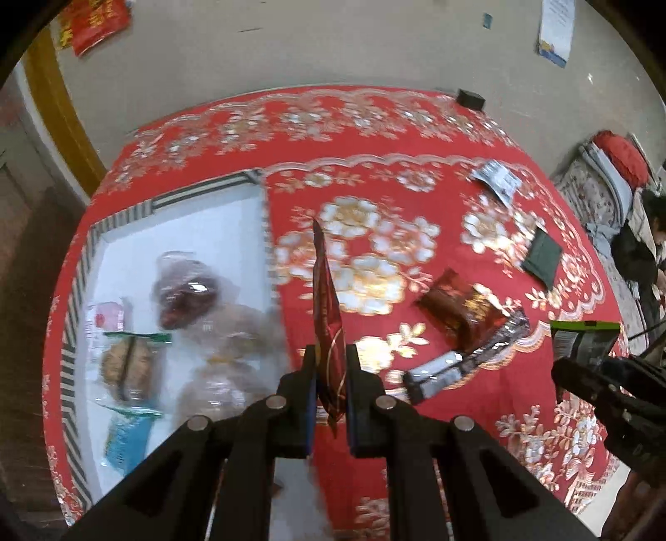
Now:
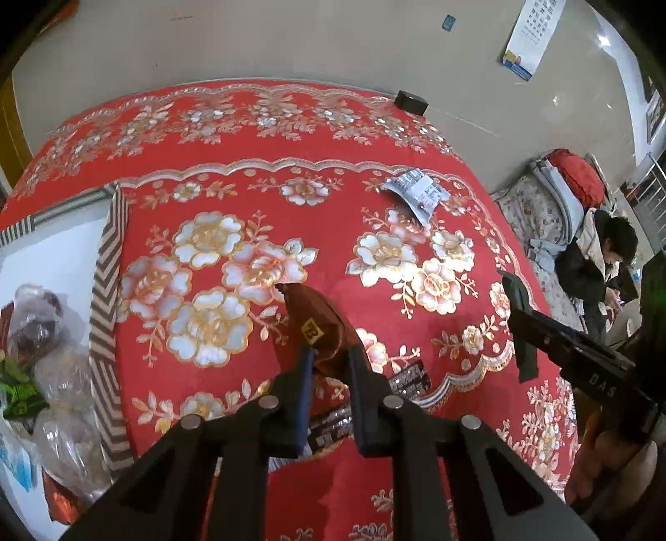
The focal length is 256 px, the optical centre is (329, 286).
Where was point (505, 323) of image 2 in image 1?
[575, 286]
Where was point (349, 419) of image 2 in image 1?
[482, 349]
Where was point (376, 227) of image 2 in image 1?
[474, 208]
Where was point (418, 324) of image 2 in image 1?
[516, 282]
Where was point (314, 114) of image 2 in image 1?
[397, 115]
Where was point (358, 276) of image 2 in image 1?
[470, 245]
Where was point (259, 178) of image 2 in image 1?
[376, 170]
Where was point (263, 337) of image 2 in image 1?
[412, 289]
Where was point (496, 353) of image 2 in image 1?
[571, 309]
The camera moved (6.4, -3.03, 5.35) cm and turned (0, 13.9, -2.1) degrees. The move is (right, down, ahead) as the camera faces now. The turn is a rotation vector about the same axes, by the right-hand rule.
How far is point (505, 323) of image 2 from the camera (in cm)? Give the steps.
In image 1: (575, 286)
Lens distortion: too large to triangulate
Estimated depth ≈ 23.6 cm
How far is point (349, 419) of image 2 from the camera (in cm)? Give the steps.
In image 1: (482, 349)
Lens distortion: too large to triangulate
Estimated depth ≈ 14.8 cm
